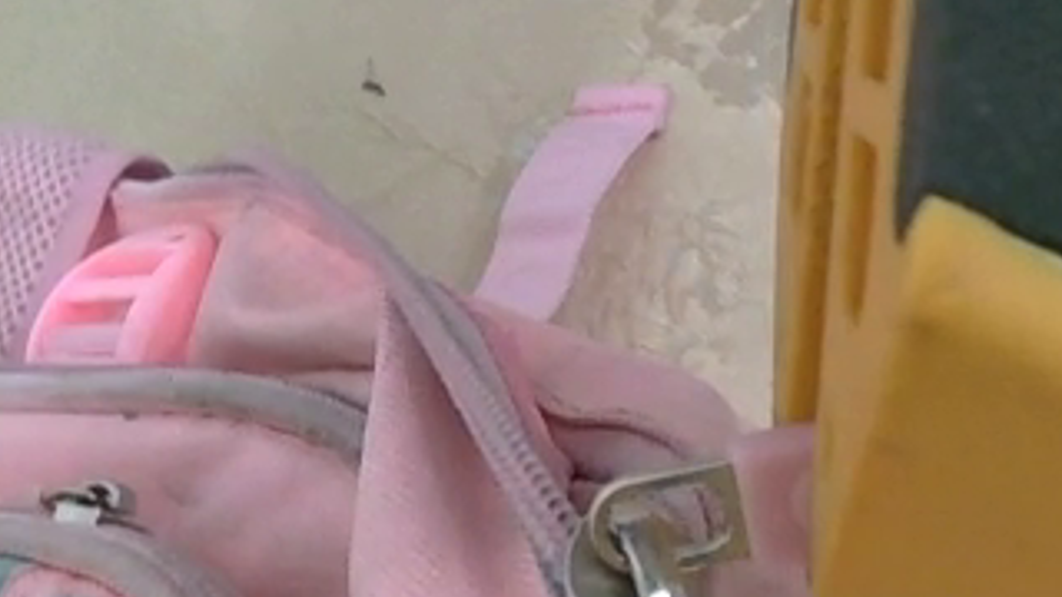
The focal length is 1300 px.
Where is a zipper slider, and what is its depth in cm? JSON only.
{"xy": [645, 548], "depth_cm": 10.2}
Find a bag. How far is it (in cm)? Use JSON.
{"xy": [157, 582], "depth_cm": 13.8}
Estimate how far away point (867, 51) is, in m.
0.069
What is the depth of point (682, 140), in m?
0.344
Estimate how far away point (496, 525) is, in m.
0.119
